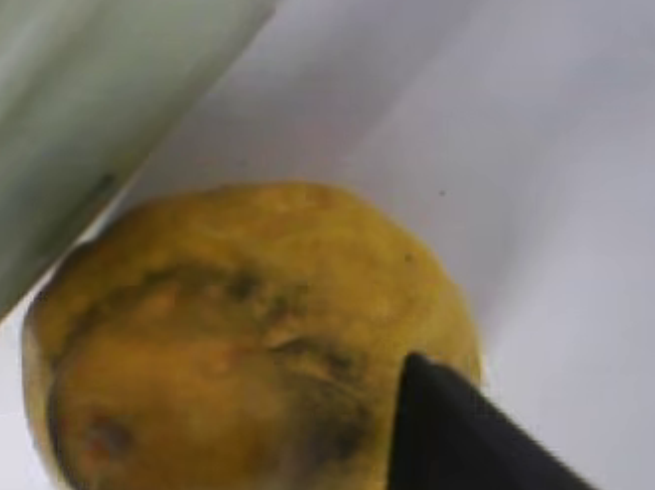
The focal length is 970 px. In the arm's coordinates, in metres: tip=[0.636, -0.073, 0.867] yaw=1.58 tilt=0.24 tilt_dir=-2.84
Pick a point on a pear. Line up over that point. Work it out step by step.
Pear: pixel (243, 397)
Spot straight below the gripper: (179, 428)
Error right in the picture ~ 0.008 m
Error up in the picture ~ 0.003 m
Picture right, in the arm's axes = (cos(yaw), sin(yaw)) = (cos(1.58), sin(1.58)) = (-0.009, 1.000)
Picture up, in the arm's axes = (-sin(yaw), cos(yaw)) = (-1.000, -0.009)
Move = error right * picture right + error up * picture up = 0.008 * (-0.009, 1.000) + 0.003 * (-1.000, -0.009) = (-0.003, 0.008) m
New position = tip + move = (0.636, -0.073) + (-0.003, 0.008) = (0.633, -0.065) m
Distance to move = sqrt((-0.003)**2 + 0.008**2) = 0.009 m
Lined up before the move (within 0.02 m)? 0.009 < 0.02, so yes
